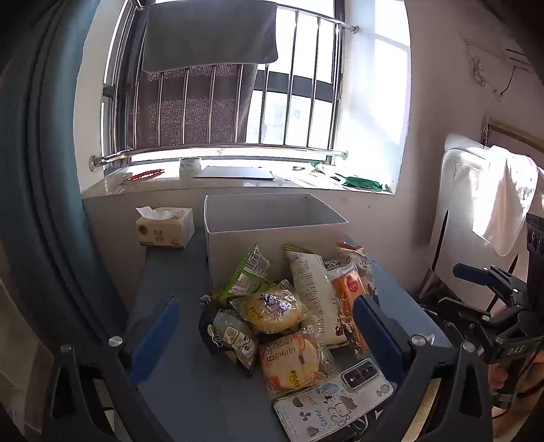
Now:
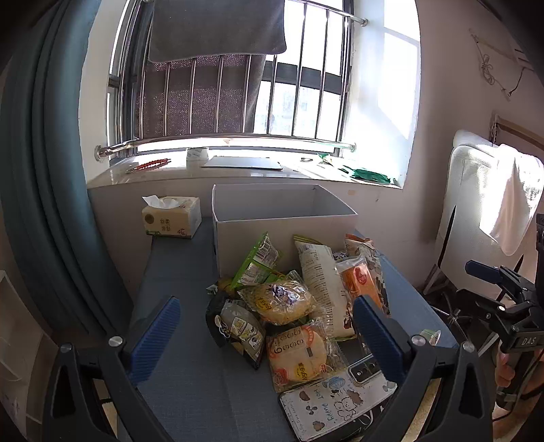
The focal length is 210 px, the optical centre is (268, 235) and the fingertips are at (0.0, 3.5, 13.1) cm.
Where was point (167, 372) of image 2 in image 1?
[163, 379]
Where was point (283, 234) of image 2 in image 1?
[273, 244]
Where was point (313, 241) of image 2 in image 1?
[304, 250]
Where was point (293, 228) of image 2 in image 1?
[284, 237]
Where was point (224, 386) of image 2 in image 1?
[218, 393]
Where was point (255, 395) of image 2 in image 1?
[249, 403]
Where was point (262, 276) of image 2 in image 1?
[253, 285]
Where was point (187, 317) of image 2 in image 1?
[183, 325]
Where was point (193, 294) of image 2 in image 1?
[187, 304]
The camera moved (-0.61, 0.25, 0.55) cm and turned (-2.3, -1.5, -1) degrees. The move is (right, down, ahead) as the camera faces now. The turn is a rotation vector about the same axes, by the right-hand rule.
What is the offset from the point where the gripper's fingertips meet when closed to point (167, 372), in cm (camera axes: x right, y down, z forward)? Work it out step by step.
Same point in image 1: (163, 379)
Lens distortion: too large to triangulate
Estimated depth ≈ 20.9 cm
Right of the camera ≈ -13.2 cm
Down from the camera ≈ 17.9 cm
Offset = (right, down, depth) - fingertips = (-13.2, 17.9, 20.9) - (0.0, 3.5, 13.1) = (-13.2, 14.4, 7.8) cm
Would the fingertips close on that exact spot? no
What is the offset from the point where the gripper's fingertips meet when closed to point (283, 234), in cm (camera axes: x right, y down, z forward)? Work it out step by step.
Same point in image 1: (273, 244)
Lens distortion: small
Corrected for the turn = (273, 244) rotated by (2.3, 1.5, 1) degrees = (278, 236)
Disparity in x = 278 - 283 = -5 px, too small to triangulate
Estimated depth ≈ 37.3 cm
Right of the camera = (x - centre x) * depth / focal length = (283 - 268) * 37.3 / 210 = 2.7 cm
Down from the camera = (y - centre y) * depth / focal length = (234 - 235) * 37.3 / 210 = -0.2 cm
Offset = (right, down, depth) - fingertips = (2.7, -0.2, 37.3) - (0.0, 3.5, 13.1) = (2.7, -3.7, 24.2) cm
Would the fingertips close on that exact spot? no
